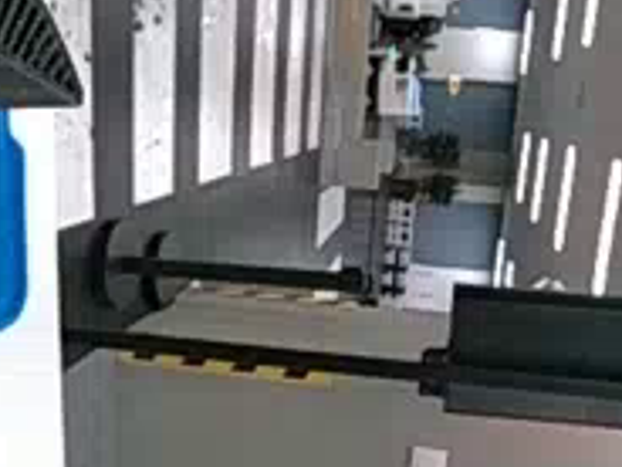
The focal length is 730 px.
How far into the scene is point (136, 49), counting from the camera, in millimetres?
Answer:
2696 millimetres.
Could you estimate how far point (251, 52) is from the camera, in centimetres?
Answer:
423.2 centimetres.
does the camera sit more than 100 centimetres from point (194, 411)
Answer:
Yes.
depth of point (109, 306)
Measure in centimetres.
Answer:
264.4 centimetres.
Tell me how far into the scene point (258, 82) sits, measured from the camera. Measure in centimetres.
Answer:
440.6 centimetres.
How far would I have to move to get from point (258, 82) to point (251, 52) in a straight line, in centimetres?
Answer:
22.1 centimetres.
